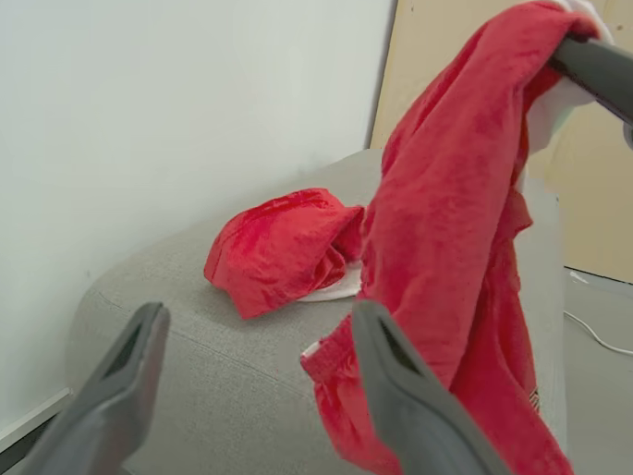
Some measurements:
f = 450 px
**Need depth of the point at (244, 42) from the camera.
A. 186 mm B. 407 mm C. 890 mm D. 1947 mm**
C. 890 mm

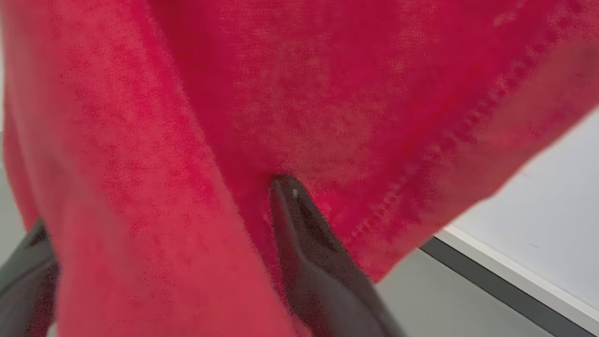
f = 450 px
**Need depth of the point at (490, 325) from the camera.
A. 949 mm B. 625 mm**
B. 625 mm

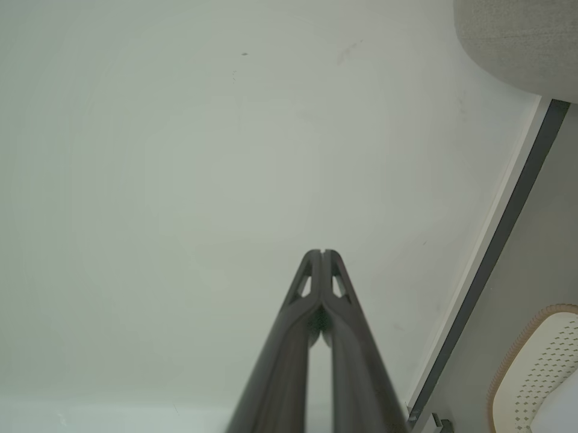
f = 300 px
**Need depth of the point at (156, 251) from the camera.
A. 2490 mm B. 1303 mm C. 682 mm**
C. 682 mm

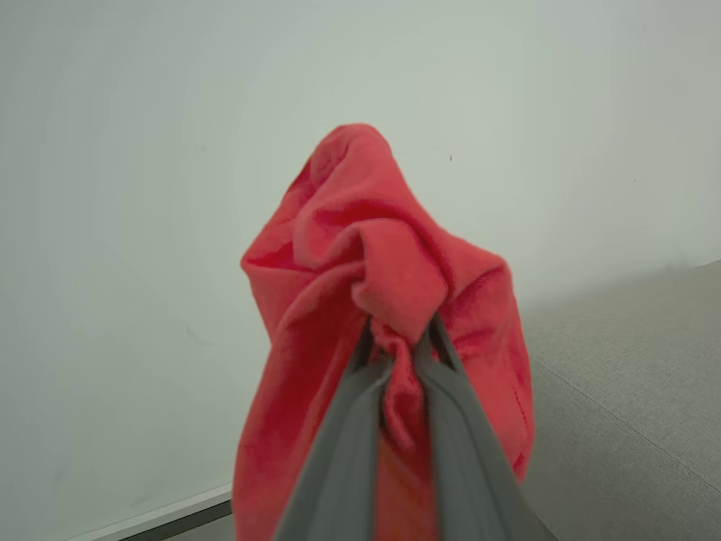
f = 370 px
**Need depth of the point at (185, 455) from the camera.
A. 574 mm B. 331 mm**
A. 574 mm

